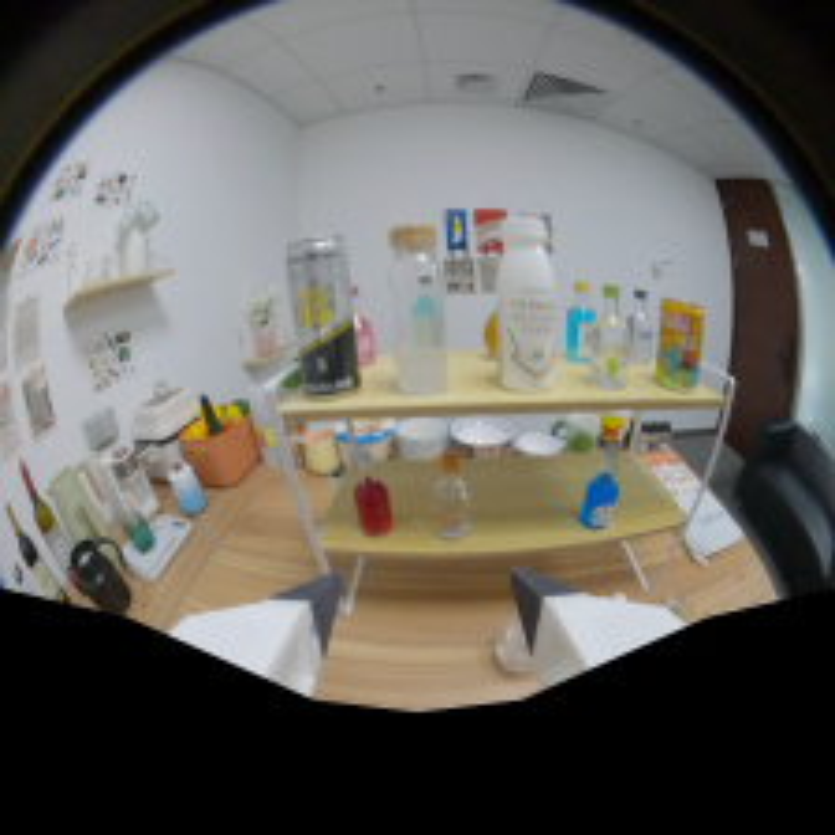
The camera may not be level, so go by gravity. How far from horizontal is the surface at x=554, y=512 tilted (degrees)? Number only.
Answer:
0
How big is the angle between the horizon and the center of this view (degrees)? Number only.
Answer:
24
